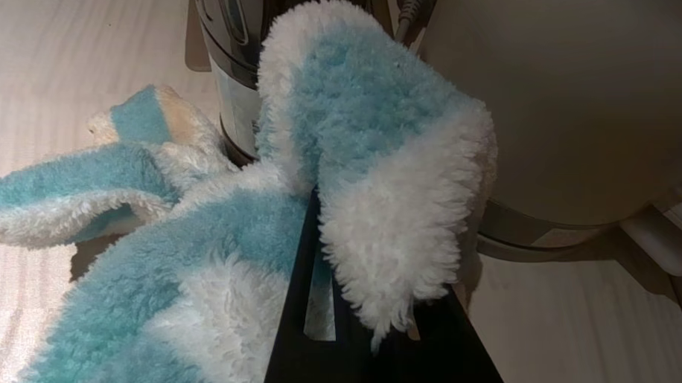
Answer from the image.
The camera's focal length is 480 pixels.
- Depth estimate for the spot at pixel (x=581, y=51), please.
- About 16.3 centimetres from the camera.
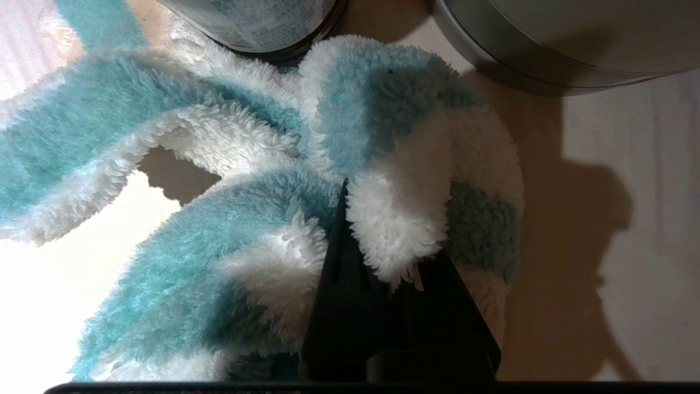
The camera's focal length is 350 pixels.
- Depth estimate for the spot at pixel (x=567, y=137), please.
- About 17.1 centimetres from the camera.
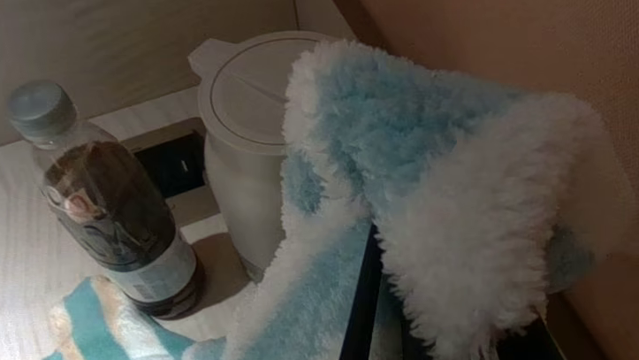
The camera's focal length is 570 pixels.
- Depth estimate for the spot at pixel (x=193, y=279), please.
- About 48.6 centimetres from the camera.
